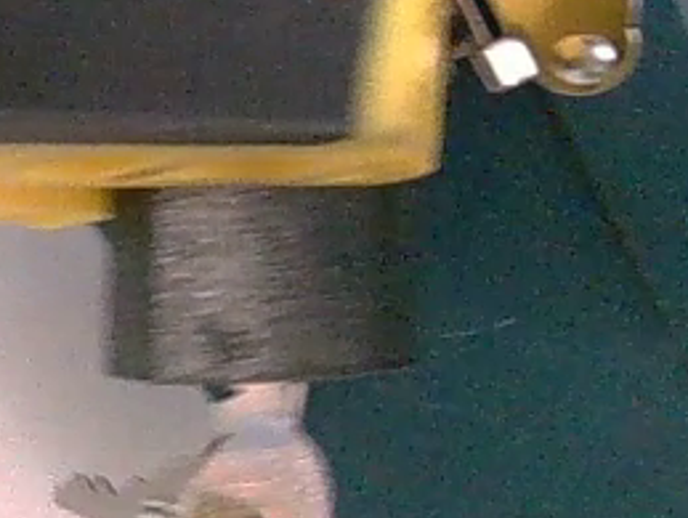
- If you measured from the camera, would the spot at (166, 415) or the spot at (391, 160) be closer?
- The spot at (391, 160).
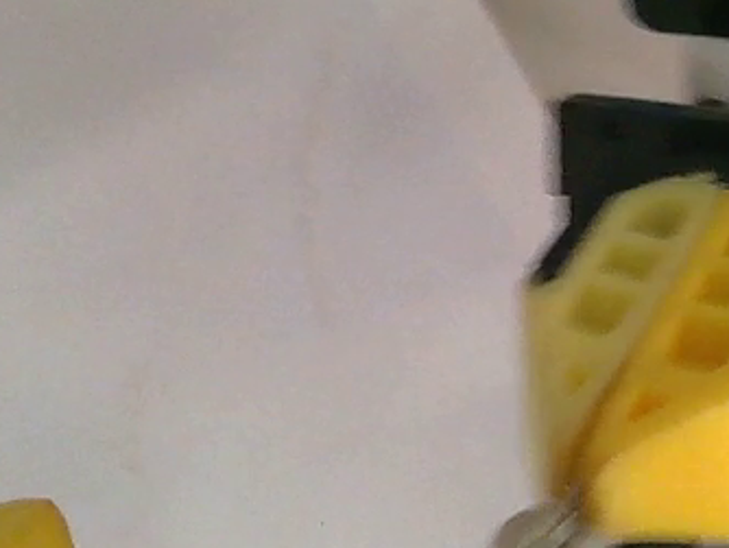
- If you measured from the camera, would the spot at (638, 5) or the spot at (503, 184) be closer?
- The spot at (638, 5).
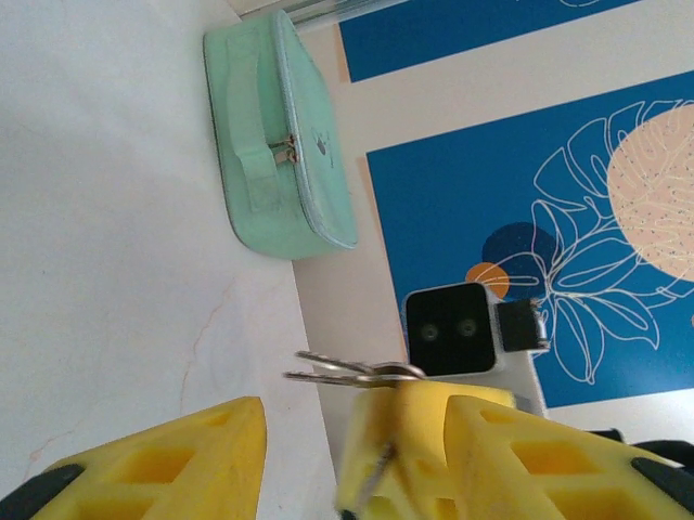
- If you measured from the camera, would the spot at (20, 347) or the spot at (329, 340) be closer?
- The spot at (20, 347).
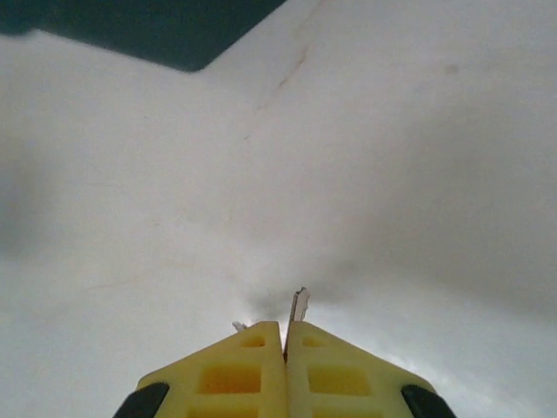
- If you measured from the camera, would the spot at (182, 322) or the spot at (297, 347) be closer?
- The spot at (297, 347).
